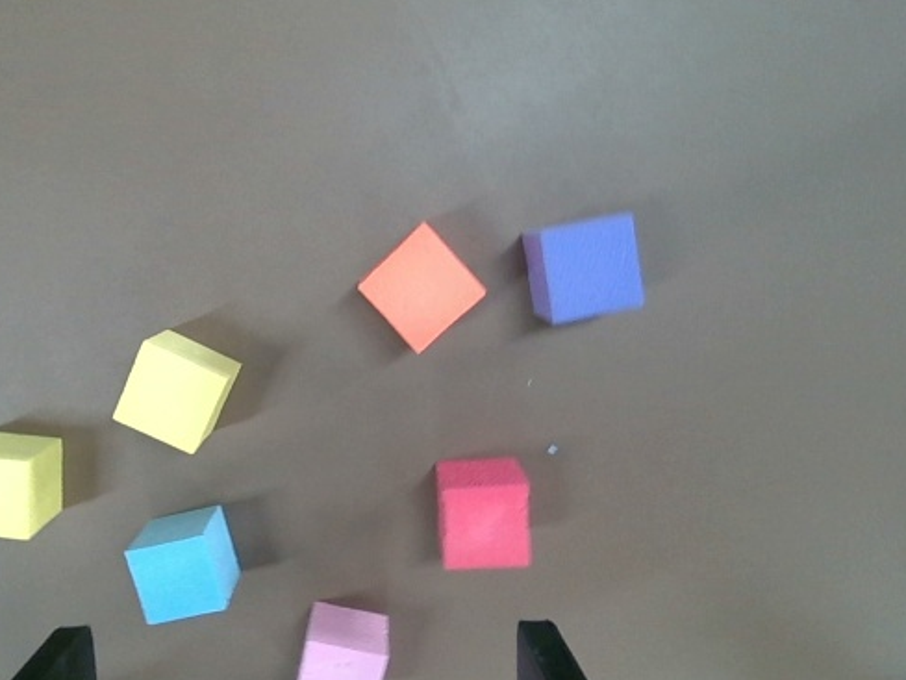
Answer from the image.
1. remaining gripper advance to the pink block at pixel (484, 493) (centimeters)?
I'd say 32.5 centimeters.
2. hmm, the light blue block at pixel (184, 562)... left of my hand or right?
The answer is left.
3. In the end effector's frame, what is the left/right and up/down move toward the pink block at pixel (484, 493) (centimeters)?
It's 10.3 centimeters to the right and 6.0 centimeters down.
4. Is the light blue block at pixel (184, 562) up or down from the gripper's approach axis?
It's down.
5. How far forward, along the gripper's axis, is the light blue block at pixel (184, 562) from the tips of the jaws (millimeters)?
Around 336 millimeters to go.
